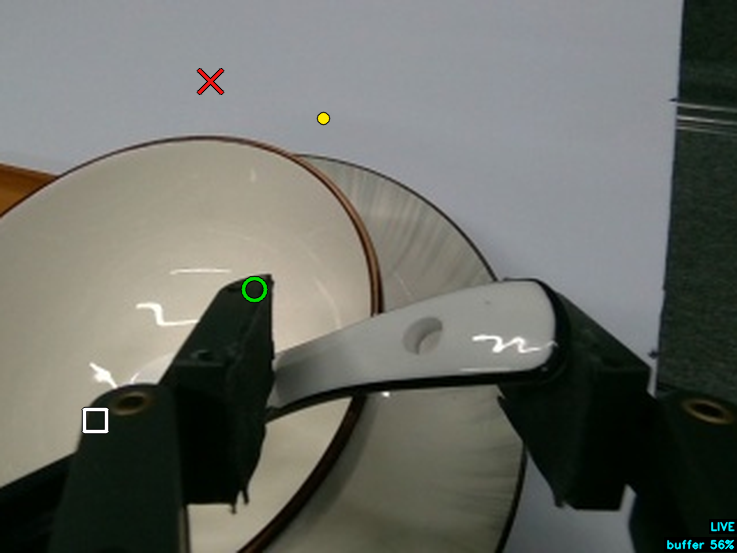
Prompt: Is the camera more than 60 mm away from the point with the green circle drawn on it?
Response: Yes

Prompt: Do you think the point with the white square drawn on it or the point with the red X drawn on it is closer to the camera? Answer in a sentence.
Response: The closer one is the point with the white square drawn on it.

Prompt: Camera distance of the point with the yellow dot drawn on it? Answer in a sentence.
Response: That's 241 mm.

